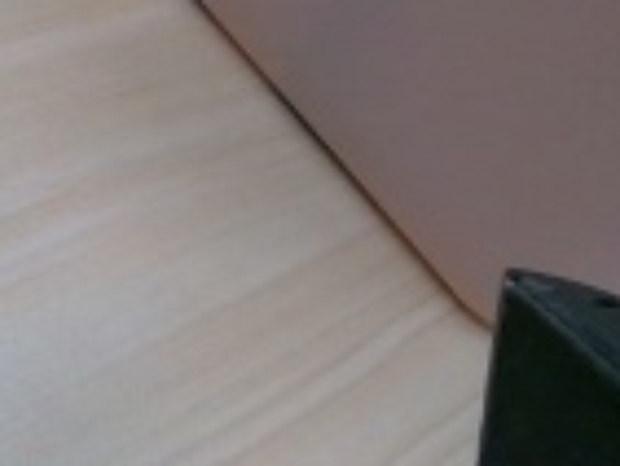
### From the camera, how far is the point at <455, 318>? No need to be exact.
Approximately 25 cm.

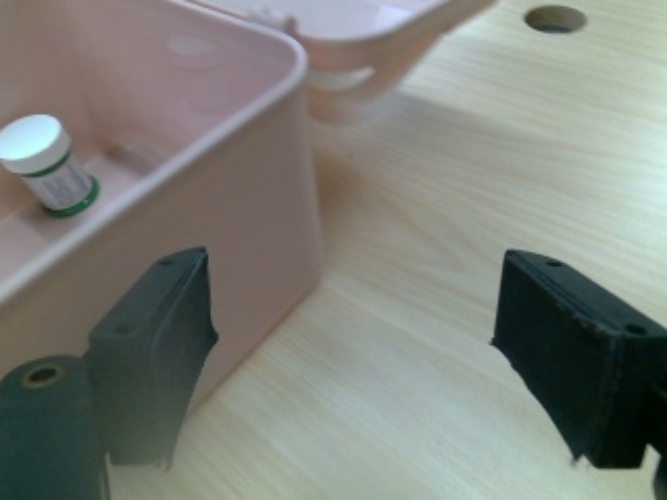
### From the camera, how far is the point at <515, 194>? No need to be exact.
Approximately 27 cm.

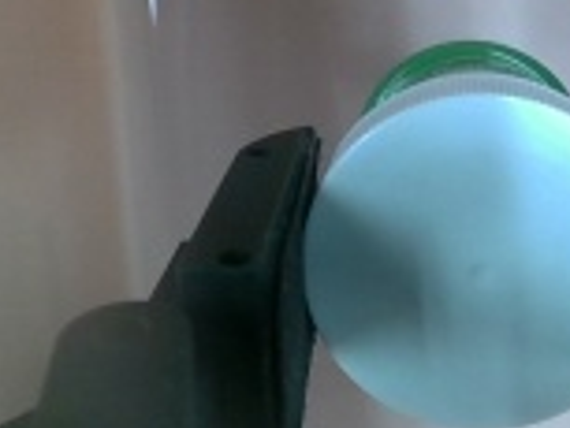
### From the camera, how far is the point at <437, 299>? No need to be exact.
Approximately 9 cm.

